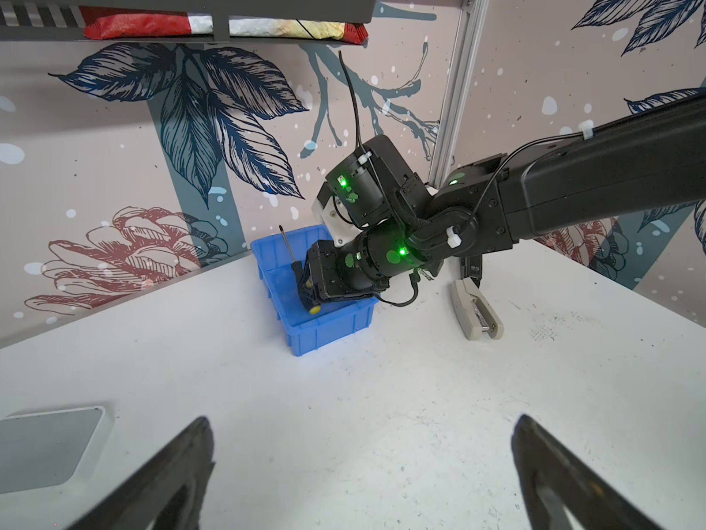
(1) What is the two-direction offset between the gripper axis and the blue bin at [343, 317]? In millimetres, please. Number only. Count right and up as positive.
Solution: -23, -152
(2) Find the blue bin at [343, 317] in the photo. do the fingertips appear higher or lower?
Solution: lower
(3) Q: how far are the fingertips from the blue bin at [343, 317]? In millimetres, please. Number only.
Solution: 298
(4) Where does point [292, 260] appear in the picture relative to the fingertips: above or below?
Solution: above
